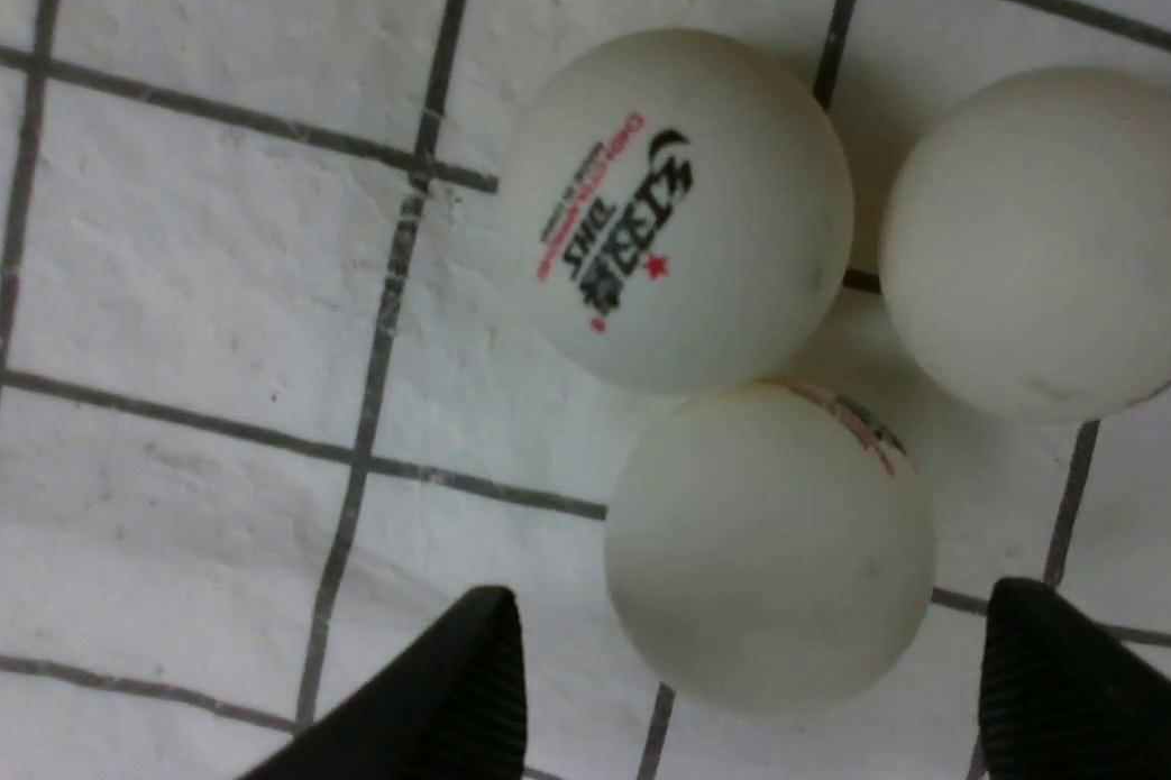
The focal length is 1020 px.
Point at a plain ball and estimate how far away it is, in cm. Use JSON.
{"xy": [1064, 242], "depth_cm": 10.2}
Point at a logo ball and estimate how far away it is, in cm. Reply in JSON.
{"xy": [678, 209], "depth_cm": 9.6}
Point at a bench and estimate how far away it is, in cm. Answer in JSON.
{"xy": [204, 310], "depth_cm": 13.3}
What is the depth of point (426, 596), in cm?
14.0
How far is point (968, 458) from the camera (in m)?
0.14
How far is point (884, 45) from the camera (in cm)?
13.2
